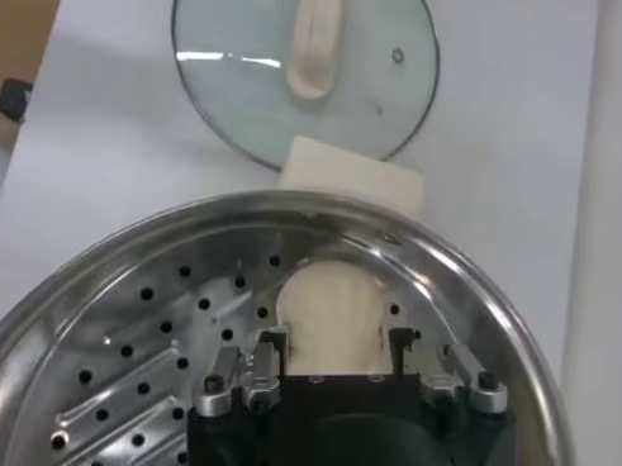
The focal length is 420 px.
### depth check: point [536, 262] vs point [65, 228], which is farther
I'd go with point [536, 262].

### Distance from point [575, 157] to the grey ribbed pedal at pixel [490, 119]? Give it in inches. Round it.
I don't see a grey ribbed pedal.

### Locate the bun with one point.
[331, 308]

